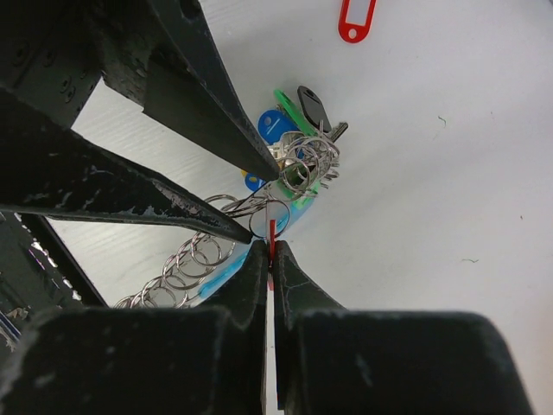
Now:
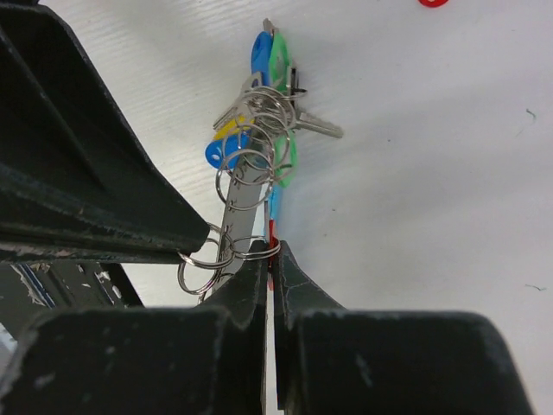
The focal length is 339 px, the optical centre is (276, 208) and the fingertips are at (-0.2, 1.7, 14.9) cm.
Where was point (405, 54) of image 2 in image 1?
[340, 81]
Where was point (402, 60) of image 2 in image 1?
[338, 86]
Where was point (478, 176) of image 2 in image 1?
[410, 174]
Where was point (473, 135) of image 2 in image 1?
[402, 141]
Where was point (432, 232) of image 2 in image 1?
[383, 225]
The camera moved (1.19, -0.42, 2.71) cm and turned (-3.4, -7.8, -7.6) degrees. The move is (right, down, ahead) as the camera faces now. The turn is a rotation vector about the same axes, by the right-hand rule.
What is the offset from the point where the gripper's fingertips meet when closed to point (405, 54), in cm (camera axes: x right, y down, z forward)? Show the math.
Same point in image 1: (340, 81)
Lens distortion: small, but the point shifts too little to triangulate reliably
Estimated depth ≈ 19.7 cm
Right of the camera ≈ 7.6 cm
Down from the camera ≈ -9.1 cm
From the fingertips = (right, down, depth) - fingertips = (7.6, -9.1, 19.7) - (-0.2, 1.7, 14.9) = (7.8, -10.8, 4.8) cm
Between the fingers? no
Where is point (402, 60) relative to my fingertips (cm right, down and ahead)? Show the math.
Same point in image 1: (338, 86)
Lens distortion: small, but the point shifts too little to triangulate reliably
Estimated depth ≈ 19.9 cm
Right of the camera ≈ 7.5 cm
Down from the camera ≈ -8.8 cm
From the fingertips = (right, down, depth) - fingertips = (7.5, -8.8, 19.9) - (-0.2, 1.7, 14.9) = (7.7, -10.5, 5.0) cm
Between the fingers? no
